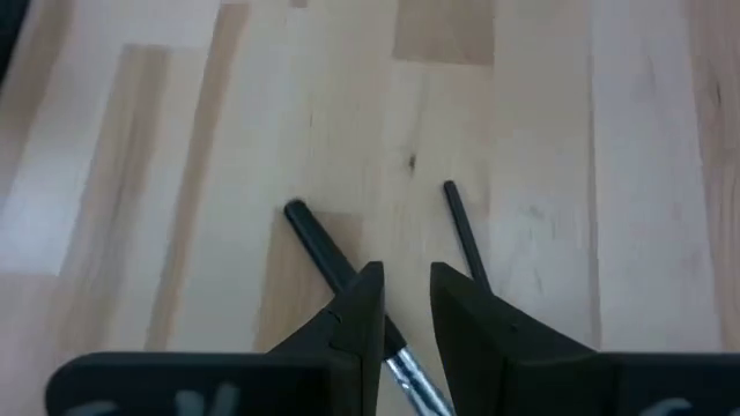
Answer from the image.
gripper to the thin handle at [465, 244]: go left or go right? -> right
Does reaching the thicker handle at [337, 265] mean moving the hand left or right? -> left
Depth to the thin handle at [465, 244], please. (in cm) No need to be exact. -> 15 cm
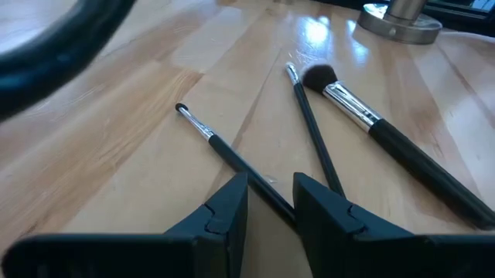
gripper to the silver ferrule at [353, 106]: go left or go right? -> right
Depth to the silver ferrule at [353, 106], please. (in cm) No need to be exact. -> 17 cm
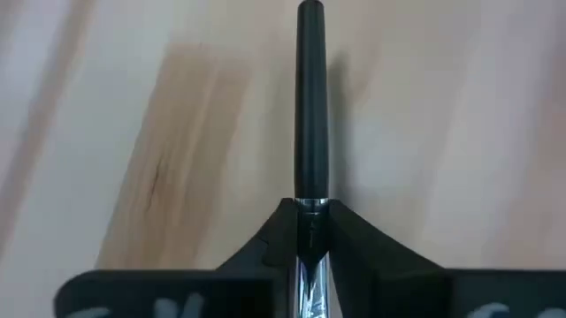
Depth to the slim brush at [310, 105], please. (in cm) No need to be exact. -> 10 cm
